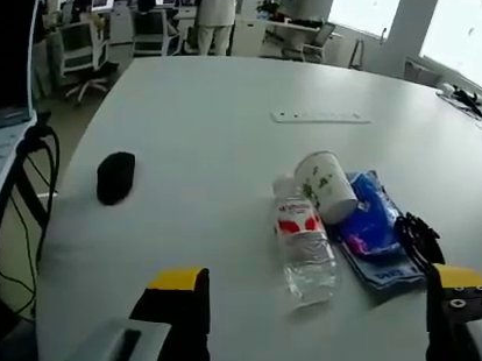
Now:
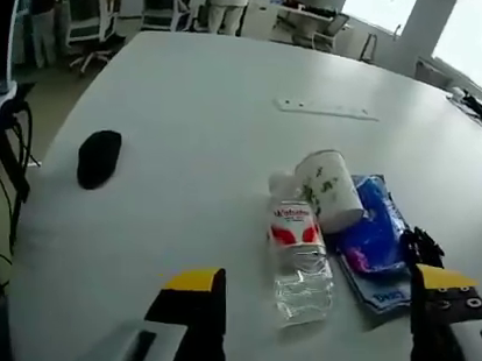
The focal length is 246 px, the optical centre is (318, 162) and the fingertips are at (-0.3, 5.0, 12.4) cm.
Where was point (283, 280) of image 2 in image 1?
[292, 265]
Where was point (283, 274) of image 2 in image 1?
[291, 260]
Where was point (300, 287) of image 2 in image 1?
[307, 270]
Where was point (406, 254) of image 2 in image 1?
[401, 237]
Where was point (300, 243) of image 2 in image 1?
[303, 231]
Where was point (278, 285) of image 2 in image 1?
[288, 271]
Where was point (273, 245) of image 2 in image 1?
[280, 236]
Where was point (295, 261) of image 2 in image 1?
[300, 246]
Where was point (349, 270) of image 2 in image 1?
[351, 255]
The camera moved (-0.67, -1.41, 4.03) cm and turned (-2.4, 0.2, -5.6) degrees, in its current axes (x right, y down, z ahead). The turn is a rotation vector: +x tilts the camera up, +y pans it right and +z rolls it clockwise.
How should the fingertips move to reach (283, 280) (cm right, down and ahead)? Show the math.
Match in image 1: (292, 265)
Lens distortion: too large to triangulate
Depth ≈ 21.3 cm
Right of the camera ≈ -3.3 cm
Down from the camera ≈ 11.2 cm
From the fingertips = (right, down, depth) - fingertips = (-3.3, 11.2, 21.3) - (-0.3, 5.0, 12.4) = (-3.0, 6.2, 8.9) cm
Would closing now pinch that exact spot? no
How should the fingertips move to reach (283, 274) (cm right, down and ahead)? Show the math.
Match in image 1: (291, 260)
Lens distortion: too large to triangulate
Depth ≈ 21.4 cm
Right of the camera ≈ -3.3 cm
Down from the camera ≈ 10.6 cm
From the fingertips = (right, down, depth) - fingertips = (-3.3, 10.6, 21.4) - (-0.3, 5.0, 12.4) = (-3.0, 5.6, 9.0) cm
Would closing now pinch that exact spot? no
